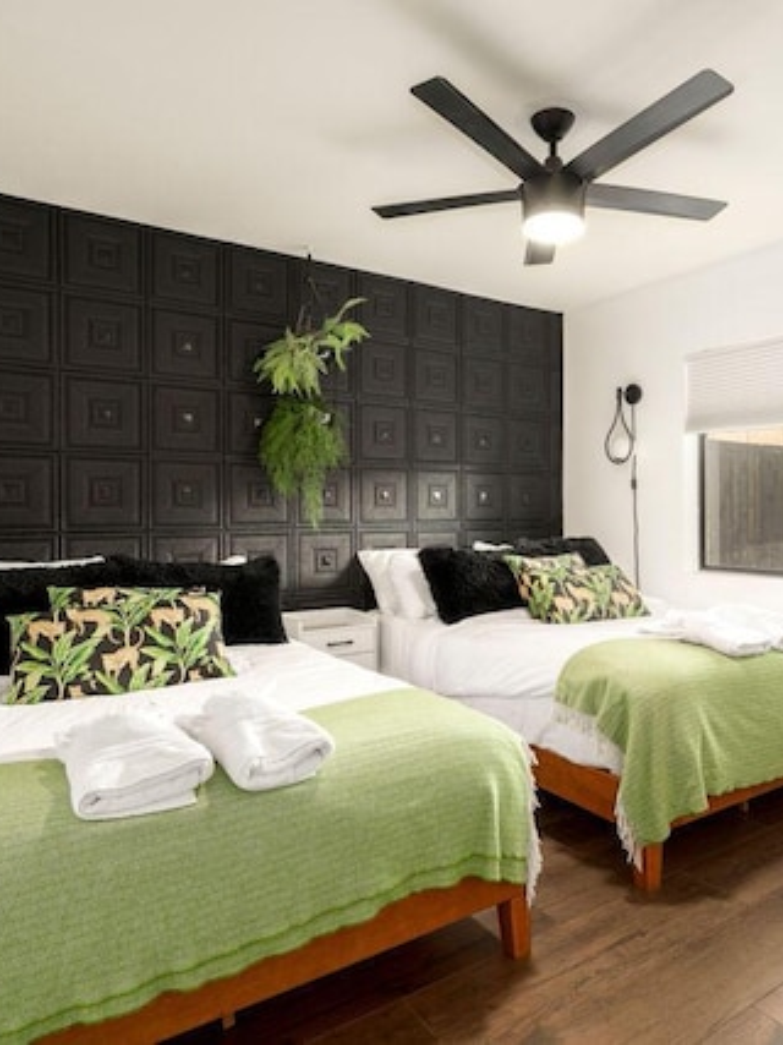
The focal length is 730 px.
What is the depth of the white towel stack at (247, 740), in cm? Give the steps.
Endpoints: (217, 693), (301, 783)
True size ≈ 27.2 cm
Apparent size = √((301 − 217)² + (783 − 693)²) = 123 px
Distance from the camera = focal length × true size ÷ apparent size = 730 × 27.2 ÷ 123 = 161.4 cm
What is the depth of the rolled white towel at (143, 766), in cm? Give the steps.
Endpoints: (55, 757), (213, 758)
True size ≈ 32.2 cm
Apparent size = √((213 − 55)² + (758 − 757)²) = 158 px
Distance from the camera = focal length × true size ÷ apparent size = 730 × 32.2 ÷ 158 = 148.8 cm
